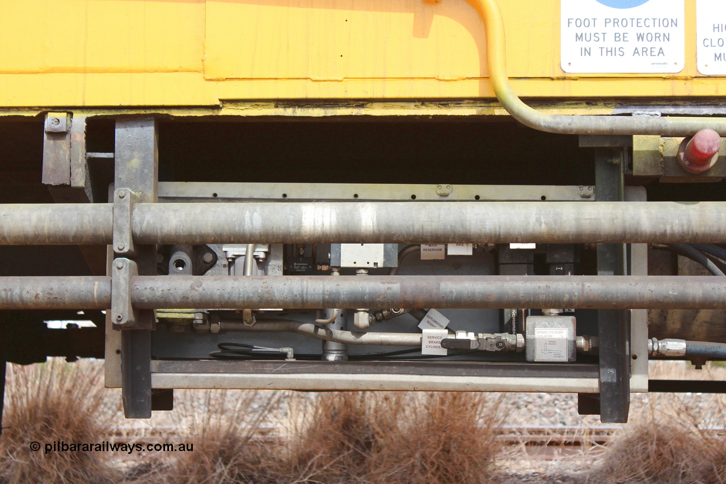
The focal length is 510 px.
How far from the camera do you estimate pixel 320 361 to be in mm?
2006

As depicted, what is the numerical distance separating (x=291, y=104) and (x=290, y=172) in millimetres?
819

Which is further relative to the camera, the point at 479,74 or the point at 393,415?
the point at 393,415

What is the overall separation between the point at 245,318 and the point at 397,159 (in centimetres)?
109

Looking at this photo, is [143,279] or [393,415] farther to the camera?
[393,415]

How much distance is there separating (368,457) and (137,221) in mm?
2515

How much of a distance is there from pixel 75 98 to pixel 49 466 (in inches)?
105

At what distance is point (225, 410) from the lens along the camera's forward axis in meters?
3.96

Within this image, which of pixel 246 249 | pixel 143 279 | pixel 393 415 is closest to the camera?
pixel 143 279

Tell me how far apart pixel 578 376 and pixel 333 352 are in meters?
0.97

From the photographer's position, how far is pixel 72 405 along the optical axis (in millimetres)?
3902

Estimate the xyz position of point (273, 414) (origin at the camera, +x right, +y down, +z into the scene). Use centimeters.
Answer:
(-80, 154, 456)

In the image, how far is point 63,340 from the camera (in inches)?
133

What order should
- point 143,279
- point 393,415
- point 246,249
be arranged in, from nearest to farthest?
point 143,279 → point 246,249 → point 393,415

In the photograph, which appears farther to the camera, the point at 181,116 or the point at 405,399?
the point at 405,399

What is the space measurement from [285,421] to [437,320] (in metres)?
2.95

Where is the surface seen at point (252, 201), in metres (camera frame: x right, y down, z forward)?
(-0.44, -0.16, 2.04)

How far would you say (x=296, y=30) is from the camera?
1.85 metres

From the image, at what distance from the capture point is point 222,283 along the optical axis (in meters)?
1.67

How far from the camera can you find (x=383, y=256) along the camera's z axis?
2082 mm

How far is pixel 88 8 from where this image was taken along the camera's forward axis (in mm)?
1862

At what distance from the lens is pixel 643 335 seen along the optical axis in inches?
77.0

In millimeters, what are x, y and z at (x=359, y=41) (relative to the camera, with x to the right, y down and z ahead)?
(-13, -723, 1842)
